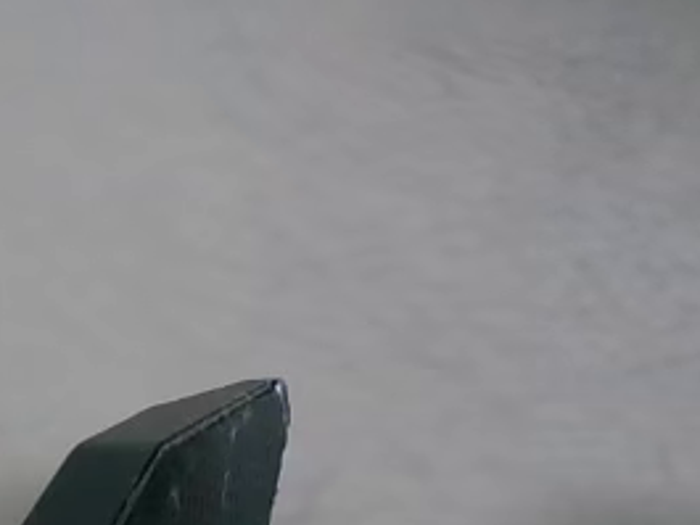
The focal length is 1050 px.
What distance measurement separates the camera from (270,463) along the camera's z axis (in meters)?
0.10

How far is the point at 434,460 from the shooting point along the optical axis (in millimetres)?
138

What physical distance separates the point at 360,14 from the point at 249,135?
54mm

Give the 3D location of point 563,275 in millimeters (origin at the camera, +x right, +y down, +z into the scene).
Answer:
(35, 2, 169)

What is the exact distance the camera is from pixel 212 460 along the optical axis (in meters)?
0.09

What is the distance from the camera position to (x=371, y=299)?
6.43 inches

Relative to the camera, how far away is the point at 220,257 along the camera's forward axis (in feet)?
0.56

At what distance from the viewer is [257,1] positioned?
239 mm

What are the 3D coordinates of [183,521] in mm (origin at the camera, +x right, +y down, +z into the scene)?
(-12, 19, 80)

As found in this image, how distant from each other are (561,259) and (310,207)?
4.3 centimetres

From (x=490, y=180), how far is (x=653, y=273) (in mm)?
36

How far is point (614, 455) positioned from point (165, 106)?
4.33 inches

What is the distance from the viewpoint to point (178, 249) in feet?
0.56

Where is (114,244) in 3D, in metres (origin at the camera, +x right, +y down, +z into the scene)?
(-0.036, -0.003, 0.172)

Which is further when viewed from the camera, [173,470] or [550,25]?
[550,25]

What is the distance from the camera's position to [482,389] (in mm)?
149

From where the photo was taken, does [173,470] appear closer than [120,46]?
Yes

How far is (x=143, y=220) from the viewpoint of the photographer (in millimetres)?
177

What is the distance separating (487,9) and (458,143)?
2.25 inches

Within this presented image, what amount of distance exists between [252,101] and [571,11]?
0.08 metres
